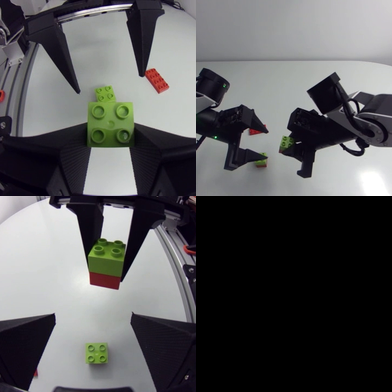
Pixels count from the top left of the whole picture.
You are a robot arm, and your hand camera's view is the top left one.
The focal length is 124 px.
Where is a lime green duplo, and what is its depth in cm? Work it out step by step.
Pixel: (110, 125)
Endpoints: (88, 124), (133, 124)
Size in pixels = 133 - 88 = 45 px
Physical size ≈ 3.1 cm
Distance from the camera = focal length × physical size / size in pixels = 124 × 3.1 / 45 = 8.5 cm
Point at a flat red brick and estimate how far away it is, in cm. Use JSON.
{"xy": [156, 80], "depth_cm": 26.8}
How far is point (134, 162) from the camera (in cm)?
8.0
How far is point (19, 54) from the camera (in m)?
0.258
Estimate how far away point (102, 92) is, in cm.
21.6
